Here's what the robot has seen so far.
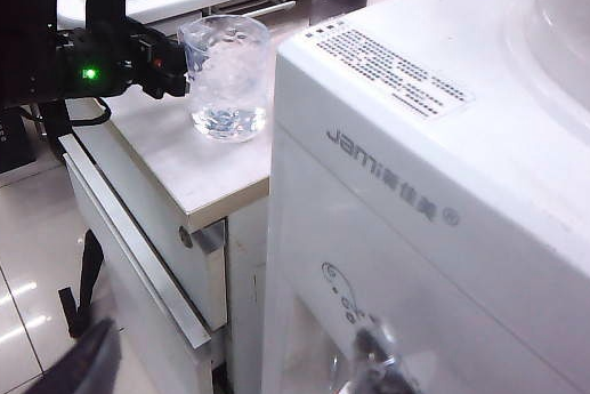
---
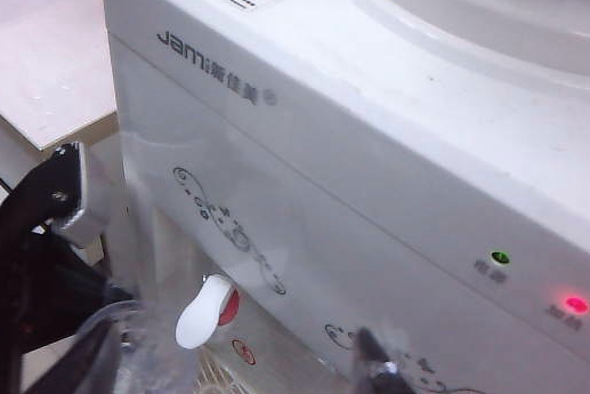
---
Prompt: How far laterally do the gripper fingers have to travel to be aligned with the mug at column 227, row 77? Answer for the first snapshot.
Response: 4.5 centimeters to the left

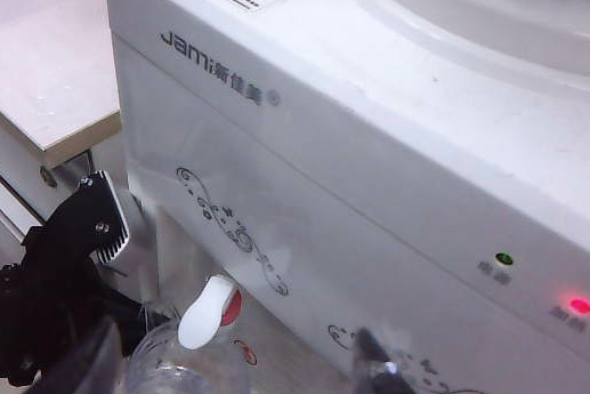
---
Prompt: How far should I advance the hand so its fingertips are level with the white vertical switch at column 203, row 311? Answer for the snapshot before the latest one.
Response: around 12.8 centimeters

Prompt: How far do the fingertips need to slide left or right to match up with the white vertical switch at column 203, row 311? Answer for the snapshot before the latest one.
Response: 3.6 centimeters to the left

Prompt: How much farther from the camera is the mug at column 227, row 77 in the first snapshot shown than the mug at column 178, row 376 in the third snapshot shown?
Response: 15.3 centimeters

